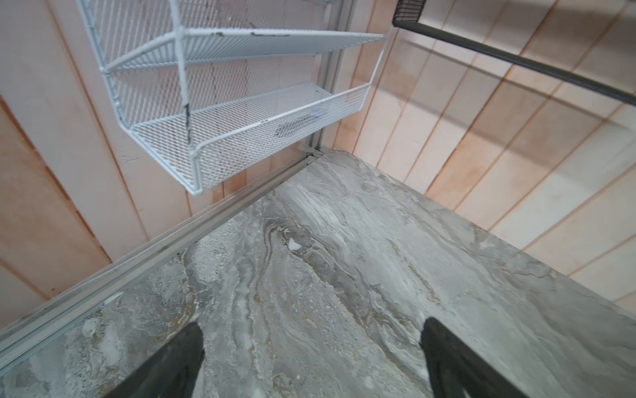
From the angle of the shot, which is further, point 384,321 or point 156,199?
point 156,199

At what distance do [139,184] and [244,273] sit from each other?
0.170m

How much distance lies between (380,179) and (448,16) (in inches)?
10.94

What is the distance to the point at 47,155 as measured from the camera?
0.202 meters

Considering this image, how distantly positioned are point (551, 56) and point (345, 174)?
13.58 inches

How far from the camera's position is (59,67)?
0.182m

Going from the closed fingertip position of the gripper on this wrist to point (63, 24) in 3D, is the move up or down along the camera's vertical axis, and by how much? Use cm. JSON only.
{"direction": "up", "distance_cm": 18.3}

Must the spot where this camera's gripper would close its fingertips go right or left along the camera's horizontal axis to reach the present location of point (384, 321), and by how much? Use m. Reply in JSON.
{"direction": "right", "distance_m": 0.093}

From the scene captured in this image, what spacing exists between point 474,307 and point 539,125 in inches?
11.27

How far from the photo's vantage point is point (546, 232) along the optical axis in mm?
401

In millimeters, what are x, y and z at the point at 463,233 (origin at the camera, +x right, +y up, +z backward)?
(295, -52, -432)

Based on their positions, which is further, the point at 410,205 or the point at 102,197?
the point at 410,205

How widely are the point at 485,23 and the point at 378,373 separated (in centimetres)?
47.7

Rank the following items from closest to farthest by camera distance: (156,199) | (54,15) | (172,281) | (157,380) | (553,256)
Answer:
(157,380) < (54,15) < (172,281) < (156,199) < (553,256)

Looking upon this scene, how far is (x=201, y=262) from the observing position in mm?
290

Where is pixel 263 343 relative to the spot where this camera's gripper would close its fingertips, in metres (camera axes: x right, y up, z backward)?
(-0.052, -0.089, -0.148)

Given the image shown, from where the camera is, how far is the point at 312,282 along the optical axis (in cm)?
30.1

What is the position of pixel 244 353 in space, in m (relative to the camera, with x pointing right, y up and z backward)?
(-0.070, -0.144, -0.232)

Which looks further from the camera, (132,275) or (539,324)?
(539,324)

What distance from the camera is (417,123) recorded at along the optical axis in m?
0.444

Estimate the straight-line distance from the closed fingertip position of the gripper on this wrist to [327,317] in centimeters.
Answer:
19.6

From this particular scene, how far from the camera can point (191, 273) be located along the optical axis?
0.278m

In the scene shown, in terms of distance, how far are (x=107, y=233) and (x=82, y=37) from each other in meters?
0.201

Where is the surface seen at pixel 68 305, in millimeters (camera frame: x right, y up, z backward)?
(-272, -104, -247)

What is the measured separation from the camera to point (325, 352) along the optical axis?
0.248m

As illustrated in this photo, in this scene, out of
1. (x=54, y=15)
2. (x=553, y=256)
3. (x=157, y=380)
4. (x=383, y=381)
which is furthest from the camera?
(x=553, y=256)

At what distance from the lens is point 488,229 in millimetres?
452
